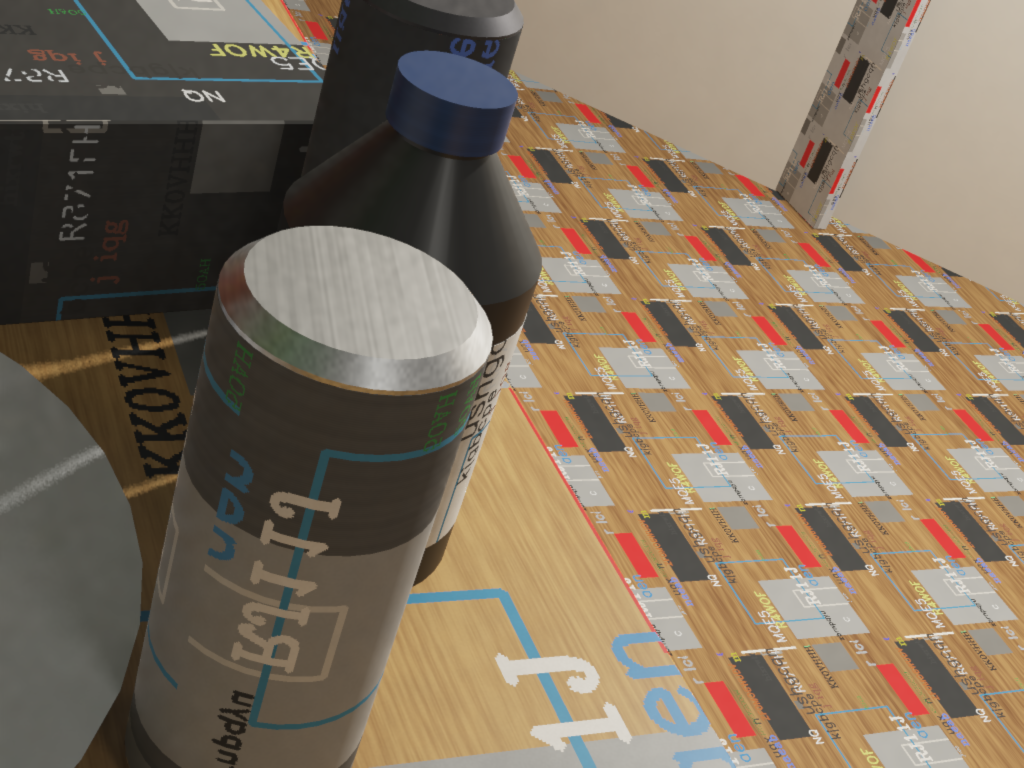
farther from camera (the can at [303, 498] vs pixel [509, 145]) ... Pixel [509, 145].
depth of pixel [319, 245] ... 286 mm.
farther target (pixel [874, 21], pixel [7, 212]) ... Pixel [874, 21].
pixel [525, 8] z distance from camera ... 3039 mm.
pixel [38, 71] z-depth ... 448 mm.
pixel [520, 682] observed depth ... 397 mm.
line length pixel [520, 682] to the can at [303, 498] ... 144 mm.
